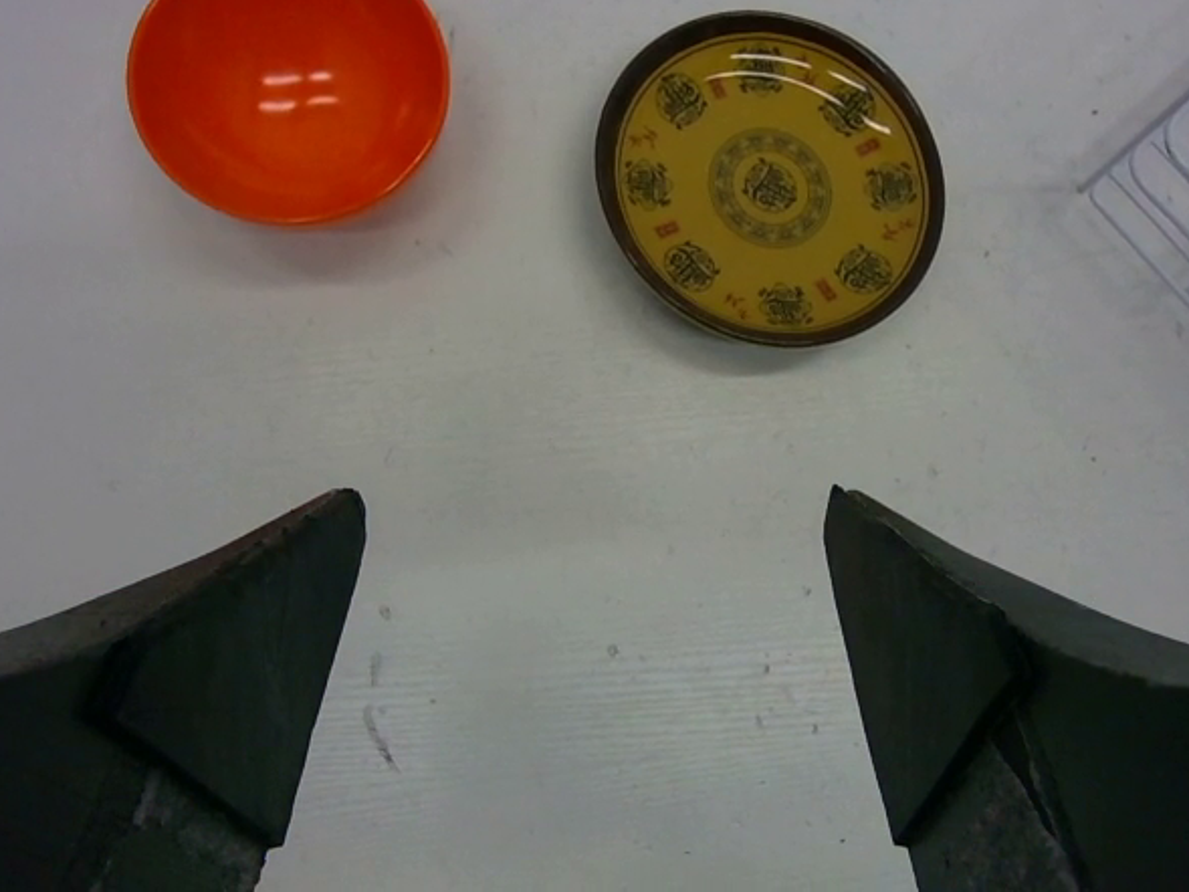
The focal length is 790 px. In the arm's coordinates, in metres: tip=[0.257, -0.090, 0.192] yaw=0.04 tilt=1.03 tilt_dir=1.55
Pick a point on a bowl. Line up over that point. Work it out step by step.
Bowl: at (289, 75)
Going straight down, the gripper lands at: (560, 554)
Error right in the image ≈ -0.112 m
Error up in the image ≈ 0.186 m
Image right, in the arm's axes = (cos(yaw), sin(yaw)) = (cos(0.04), sin(0.04)) = (0.999, 0.040)
Image up, in the arm's axes = (-sin(yaw), cos(yaw)) = (-0.040, 0.999)
Move = error right × image right + error up × image up = -0.112 × (0.999, 0.040) + 0.186 × (-0.040, 0.999) = (-0.119, 0.181) m
Goal = tip + move = (0.257, -0.090) + (-0.119, 0.181) = (0.138, 0.091) m
Length of the move = √((-0.119)² + 0.181²) = 0.217 m
Already lined up (within 0.02 m)? 0.217 ≥ 0.02, so no
